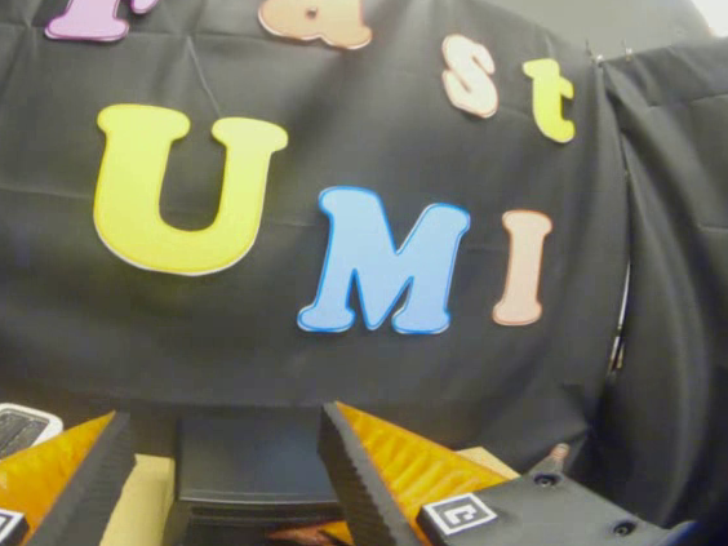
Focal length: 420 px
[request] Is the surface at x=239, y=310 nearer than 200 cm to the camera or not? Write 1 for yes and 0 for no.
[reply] 1
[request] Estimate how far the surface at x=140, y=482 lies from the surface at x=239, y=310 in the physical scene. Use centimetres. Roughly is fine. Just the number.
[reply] 44
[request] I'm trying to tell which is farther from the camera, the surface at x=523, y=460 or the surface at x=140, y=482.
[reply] surface at x=523, y=460
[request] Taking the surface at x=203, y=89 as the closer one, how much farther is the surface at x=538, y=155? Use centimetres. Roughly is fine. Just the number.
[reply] 38
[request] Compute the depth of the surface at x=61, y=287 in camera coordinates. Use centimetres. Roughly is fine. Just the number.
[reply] 58
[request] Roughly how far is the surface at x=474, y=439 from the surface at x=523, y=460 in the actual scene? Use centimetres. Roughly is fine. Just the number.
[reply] 30
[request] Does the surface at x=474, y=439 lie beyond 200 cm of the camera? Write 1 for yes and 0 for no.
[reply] 0
